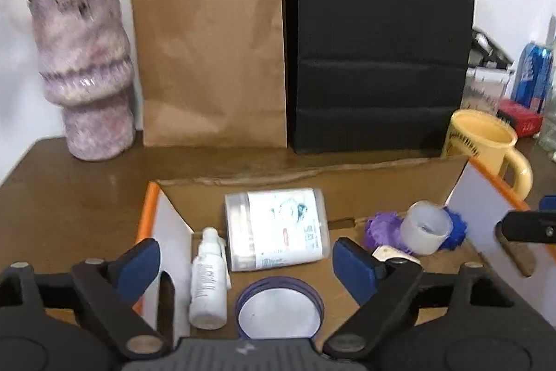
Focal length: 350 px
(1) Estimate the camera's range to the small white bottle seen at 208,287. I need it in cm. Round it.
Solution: About 25 centimetres
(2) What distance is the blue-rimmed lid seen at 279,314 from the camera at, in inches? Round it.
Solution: About 10 inches
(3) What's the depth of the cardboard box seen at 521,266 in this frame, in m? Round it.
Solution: About 0.23 metres
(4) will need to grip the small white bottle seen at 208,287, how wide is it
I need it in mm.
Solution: About 32 millimetres
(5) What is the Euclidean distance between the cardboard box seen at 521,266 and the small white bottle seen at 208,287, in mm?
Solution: About 285 millimetres
